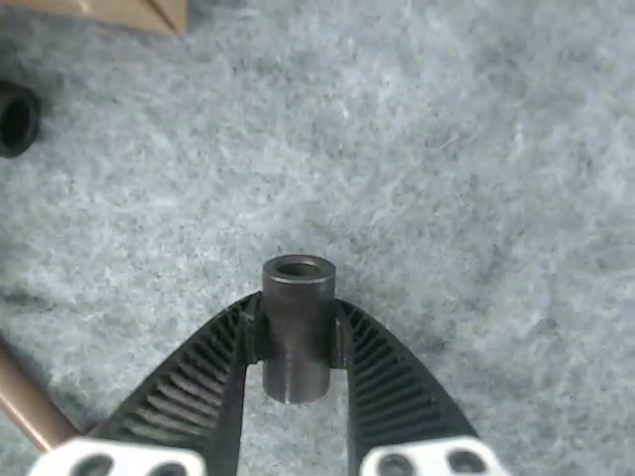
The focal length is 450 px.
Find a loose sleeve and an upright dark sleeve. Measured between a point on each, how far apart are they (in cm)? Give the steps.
Loose sleeve: at (15, 118), depth ≈ 11.4 cm
Upright dark sleeve: at (299, 279), depth ≈ 11.0 cm
Difference across the image ≈ 8.3 cm
Depth difference = 11.4 - 11.0 = 0.4 cm
Straight-line distance = sqrt(difference across the image^2 + depth difference^2) = sqrt(8.3^2 + 0.4^2) = 8.3 cm
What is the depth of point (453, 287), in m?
0.132
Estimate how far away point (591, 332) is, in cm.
13.6
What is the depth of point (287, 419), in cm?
13.7
